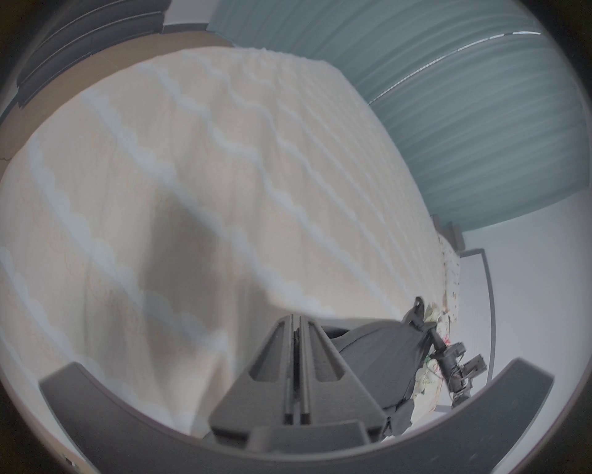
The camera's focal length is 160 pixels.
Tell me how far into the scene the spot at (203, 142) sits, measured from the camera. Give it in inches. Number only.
4.9

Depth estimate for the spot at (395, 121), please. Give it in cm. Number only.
94.3

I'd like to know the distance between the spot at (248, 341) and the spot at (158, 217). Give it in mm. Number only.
117

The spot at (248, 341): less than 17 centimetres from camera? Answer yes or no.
Yes.

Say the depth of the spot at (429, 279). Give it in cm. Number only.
58.8

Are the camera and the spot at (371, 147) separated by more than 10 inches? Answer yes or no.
Yes.

